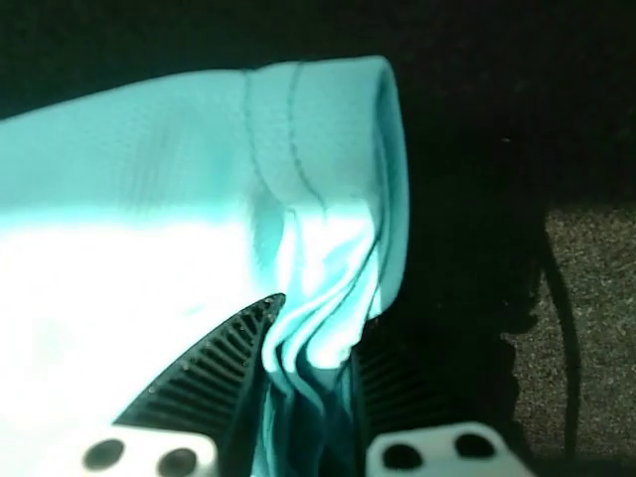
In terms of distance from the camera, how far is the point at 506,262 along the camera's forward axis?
0.372ft

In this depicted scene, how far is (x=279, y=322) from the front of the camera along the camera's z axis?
111mm

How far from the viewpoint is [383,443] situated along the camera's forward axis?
7.7 centimetres

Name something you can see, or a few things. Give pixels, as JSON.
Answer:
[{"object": "teal shirt", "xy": [200, 200]}]

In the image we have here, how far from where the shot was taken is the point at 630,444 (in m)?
0.143

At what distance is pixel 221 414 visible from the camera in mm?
87

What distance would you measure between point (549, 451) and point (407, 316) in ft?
0.241

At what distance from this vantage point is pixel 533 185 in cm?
10.4

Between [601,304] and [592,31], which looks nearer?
[592,31]

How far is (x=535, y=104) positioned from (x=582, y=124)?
0.012 metres

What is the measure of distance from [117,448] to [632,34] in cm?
12.1

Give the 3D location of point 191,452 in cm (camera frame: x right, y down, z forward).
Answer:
(-2.0, 3.7, 7.5)

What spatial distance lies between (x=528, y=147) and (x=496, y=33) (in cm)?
2.6

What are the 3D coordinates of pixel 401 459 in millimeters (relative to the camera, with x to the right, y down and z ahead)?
(15, 38, 75)

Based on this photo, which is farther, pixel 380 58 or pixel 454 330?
pixel 454 330

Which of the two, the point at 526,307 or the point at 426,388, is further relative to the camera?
the point at 526,307

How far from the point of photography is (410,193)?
4.08 inches

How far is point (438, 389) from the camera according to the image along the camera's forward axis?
3.69 inches
